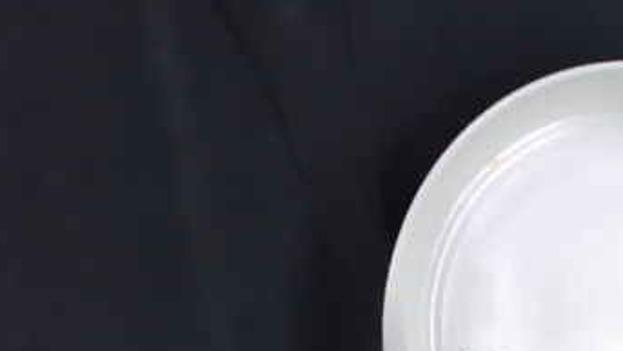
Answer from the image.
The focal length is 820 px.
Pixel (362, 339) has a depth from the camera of 0.307 m.
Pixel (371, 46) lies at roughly 0.320 m from the camera.
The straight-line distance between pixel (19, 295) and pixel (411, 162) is 0.147 m.
